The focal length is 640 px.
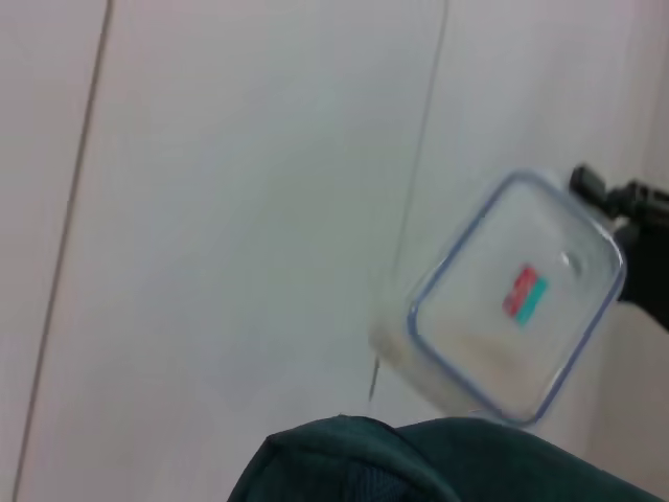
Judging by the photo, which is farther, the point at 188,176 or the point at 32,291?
the point at 188,176

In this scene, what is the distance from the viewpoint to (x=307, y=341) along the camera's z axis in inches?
22.38

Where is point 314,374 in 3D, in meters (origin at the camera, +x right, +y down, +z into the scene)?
(-0.012, 0.111, 0.585)

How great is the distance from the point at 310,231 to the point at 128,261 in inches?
7.24

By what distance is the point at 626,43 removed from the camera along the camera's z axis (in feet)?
4.155

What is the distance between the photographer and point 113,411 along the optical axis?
41.3 centimetres

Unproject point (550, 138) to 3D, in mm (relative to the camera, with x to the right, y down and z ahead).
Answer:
(345, -179, 995)

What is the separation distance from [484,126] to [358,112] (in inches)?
10.94

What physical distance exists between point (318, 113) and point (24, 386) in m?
0.300

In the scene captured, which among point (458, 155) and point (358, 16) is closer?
point (358, 16)

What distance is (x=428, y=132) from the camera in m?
0.680

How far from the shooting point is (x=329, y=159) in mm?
548

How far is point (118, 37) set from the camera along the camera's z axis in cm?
36.8

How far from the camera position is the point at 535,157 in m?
0.956

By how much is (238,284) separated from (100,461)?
0.153 m

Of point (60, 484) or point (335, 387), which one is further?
point (335, 387)

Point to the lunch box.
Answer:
[512,303]

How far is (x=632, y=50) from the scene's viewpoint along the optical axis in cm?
131.5
